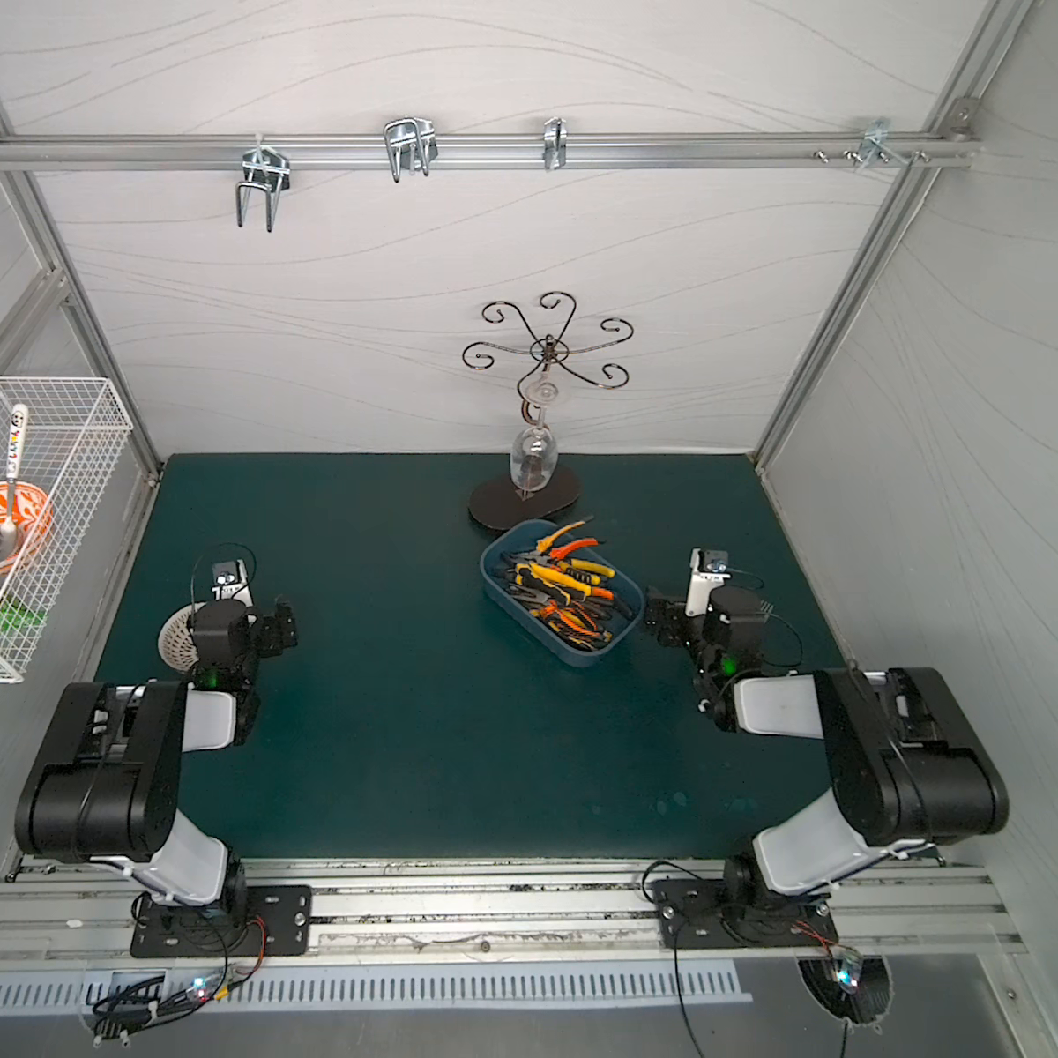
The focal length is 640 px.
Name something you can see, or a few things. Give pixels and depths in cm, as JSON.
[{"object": "black metal glass stand", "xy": [496, 508], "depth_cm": 115.2}, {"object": "aluminium base rail", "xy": [362, 915], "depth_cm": 76.3}, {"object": "white handled utensil", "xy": [11, 531], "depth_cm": 68.4}, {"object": "clear wine glass", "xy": [532, 456], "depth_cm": 100.9}]
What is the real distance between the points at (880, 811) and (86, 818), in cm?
56.2
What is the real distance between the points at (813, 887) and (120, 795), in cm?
62.0
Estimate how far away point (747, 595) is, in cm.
77.6
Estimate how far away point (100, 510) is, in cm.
75.2
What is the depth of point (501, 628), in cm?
102.2
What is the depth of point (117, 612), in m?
1.028
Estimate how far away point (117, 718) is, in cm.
52.8
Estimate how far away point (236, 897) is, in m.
0.671
